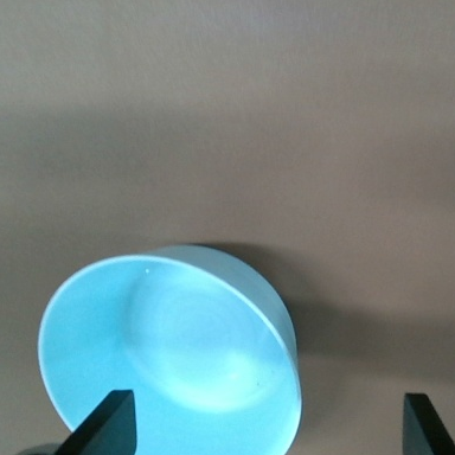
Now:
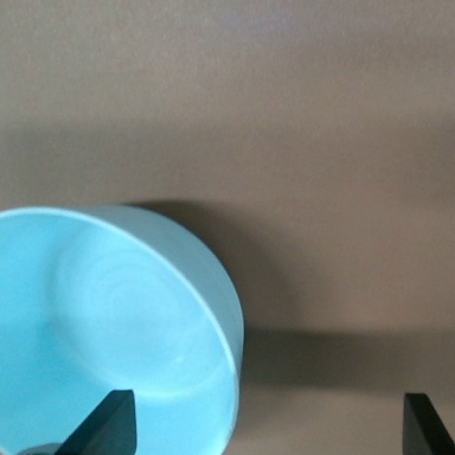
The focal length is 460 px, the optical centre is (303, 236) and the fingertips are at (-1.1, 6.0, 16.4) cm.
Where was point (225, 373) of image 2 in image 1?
[283, 380]
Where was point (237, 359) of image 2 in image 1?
[294, 365]
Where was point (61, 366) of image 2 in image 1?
[136, 382]
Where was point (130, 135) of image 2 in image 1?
[197, 182]
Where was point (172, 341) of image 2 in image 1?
[234, 356]
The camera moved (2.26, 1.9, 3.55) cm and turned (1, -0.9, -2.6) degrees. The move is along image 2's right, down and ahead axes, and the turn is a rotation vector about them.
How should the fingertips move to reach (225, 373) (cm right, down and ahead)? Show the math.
Match in image 1: (283, 380)
Lens distortion: small
With the camera's turn undone = (283, 380) rotated by (-1, 0.9, 2.6) degrees = (283, 388)
Shift in x = 283 - 225 = 58 px
Pixels from centre = 283 - 303 = -20 px
Depth = (focal length * move right - pixels from centre * move ahead) / shift = (460 * 2.26 - (-20) * 3.55) / 58 = (1039.6 - (-71)) / 58 = 1110.6 / 58 = 19.1 cm
Right of the camera = (x - centre x) * depth / focal length = (225 - 303) * 19.1 / 460 = -3.2 cm
Down from the camera = (y - centre y) * depth / focal length = (373 - 236) * 19.1 / 460 = 5.7 cm
Offset = (right, down, depth) - fingertips = (-3.2, 5.7, 19.1) - (-1.1, 6.0, 16.4) = (-2.1, -0.3, 2.7) cm
Between the fingers? no
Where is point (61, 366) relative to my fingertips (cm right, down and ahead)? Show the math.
Match in image 1: (136, 382)
Lens distortion: small
With the camera's turn undone = (136, 382) rotated by (-1, 0.9, 2.6) degrees = (137, 382)
Shift in x = 137 - 61 = 76 px
Pixels from centre = 137 - 303 = -166 px
Depth = (focal length * move right - pixels from centre * move ahead) / shift = (460 * 2.26 - (-166) * 3.55) / 76 = (1039.6 - (-589.3)) / 76 = 1628.9 / 76 = 21.4 cm
Right of the camera: about -11.4 cm
Down from the camera: about 6.1 cm
Offset = (right, down, depth) - fingertips = (-11.4, 6.1, 21.4) - (-1.1, 6.0, 16.4) = (-10.3, 0.1, 5.0) cm
Between the fingers? no
